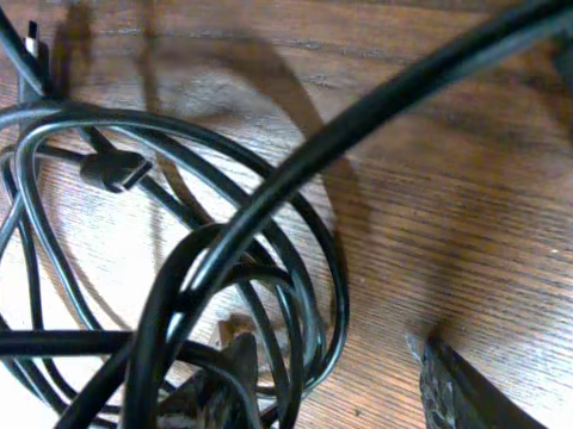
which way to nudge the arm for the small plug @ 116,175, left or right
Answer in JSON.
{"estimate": "left"}

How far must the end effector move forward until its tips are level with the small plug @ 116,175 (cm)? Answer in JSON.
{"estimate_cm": 2.1}

